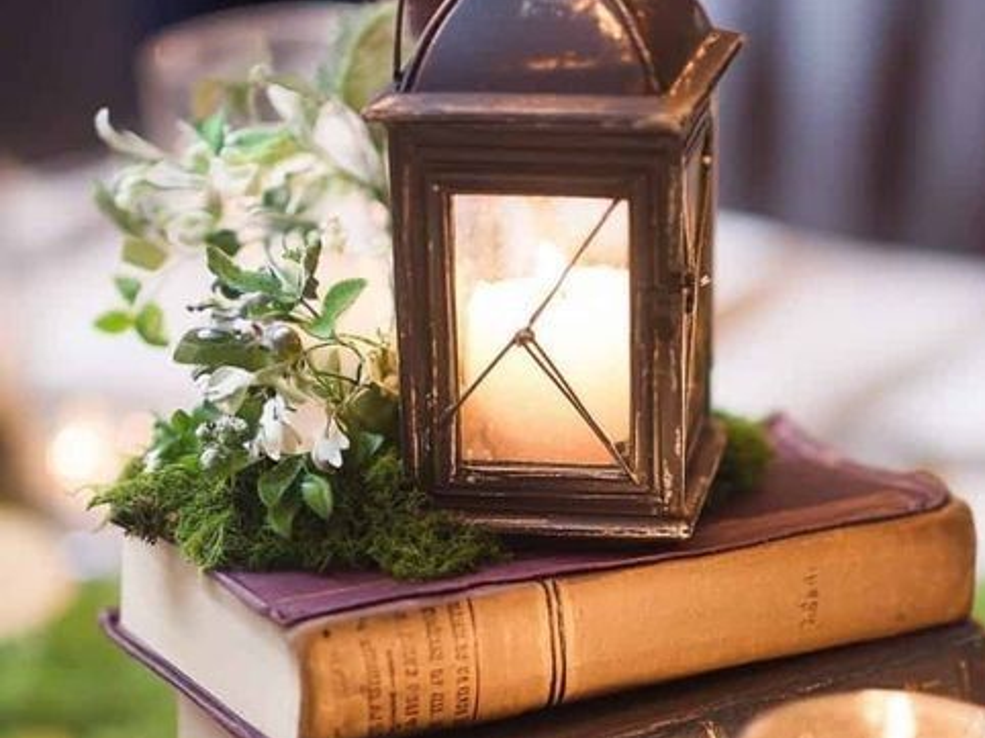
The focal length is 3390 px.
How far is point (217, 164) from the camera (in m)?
0.957
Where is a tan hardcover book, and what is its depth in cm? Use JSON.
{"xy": [554, 612], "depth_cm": 87.3}
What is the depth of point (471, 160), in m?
0.850
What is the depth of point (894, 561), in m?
0.928
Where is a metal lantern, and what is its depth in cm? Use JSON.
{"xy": [558, 207], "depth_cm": 85.6}
